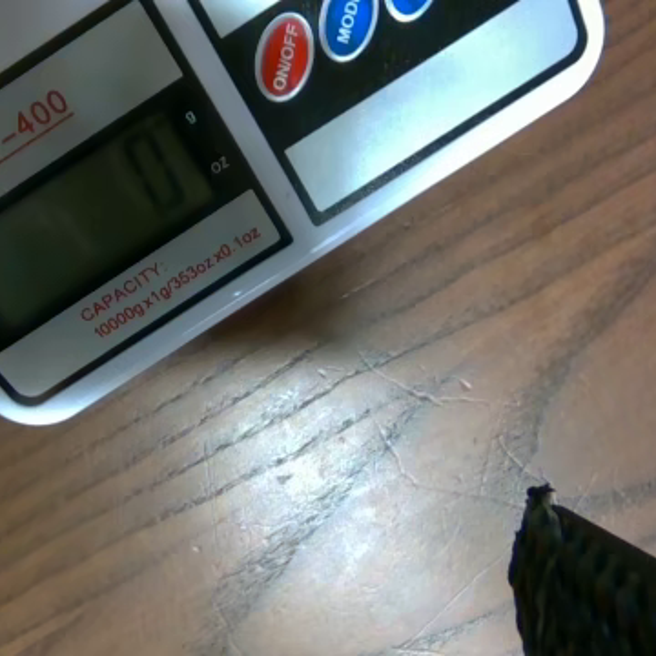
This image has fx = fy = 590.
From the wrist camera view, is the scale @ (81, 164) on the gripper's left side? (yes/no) yes
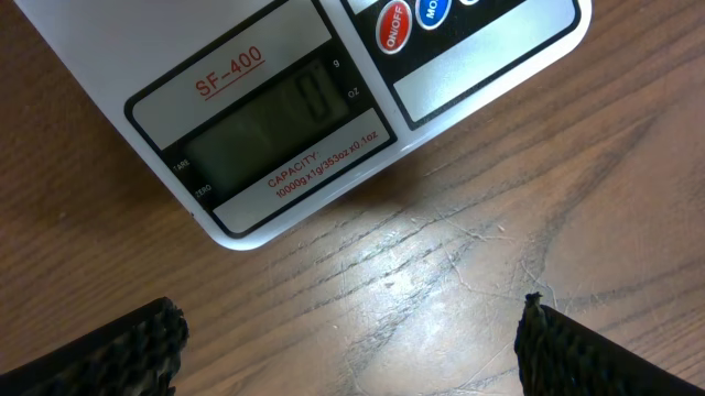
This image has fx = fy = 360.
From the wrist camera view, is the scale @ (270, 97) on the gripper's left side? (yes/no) yes
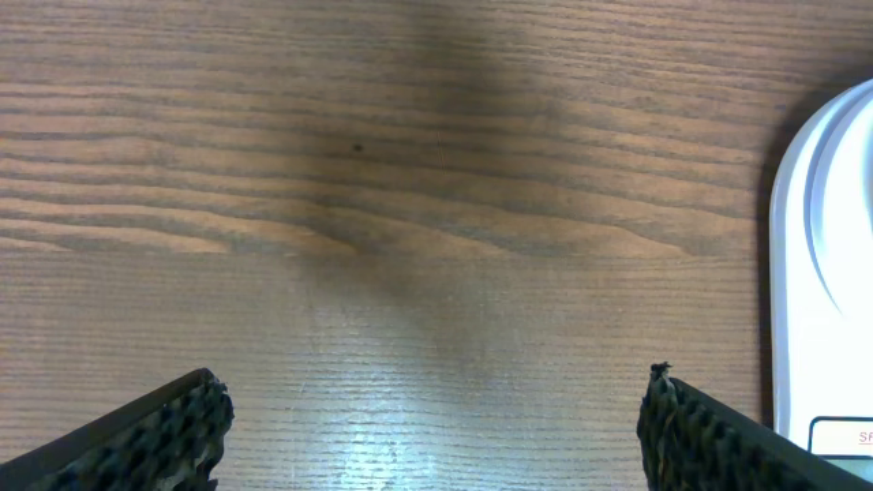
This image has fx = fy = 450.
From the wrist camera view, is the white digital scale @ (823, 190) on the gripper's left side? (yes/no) no
